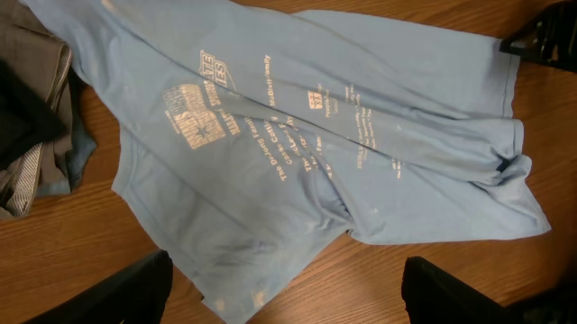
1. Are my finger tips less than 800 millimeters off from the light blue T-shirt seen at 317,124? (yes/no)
yes
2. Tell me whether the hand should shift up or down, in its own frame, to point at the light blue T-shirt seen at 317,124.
down
